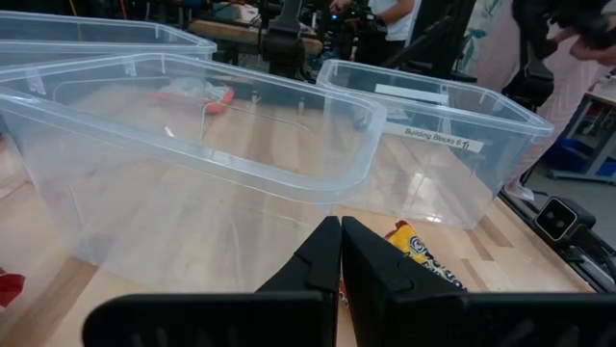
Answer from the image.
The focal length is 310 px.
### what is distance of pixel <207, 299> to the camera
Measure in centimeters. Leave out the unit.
3.5

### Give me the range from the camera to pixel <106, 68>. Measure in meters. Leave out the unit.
0.270

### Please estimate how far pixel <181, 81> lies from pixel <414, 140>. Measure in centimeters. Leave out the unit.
26.2

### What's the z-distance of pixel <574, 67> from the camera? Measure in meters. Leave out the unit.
2.180

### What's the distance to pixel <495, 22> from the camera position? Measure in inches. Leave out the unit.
120.7

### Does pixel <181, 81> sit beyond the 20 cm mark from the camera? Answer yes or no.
yes

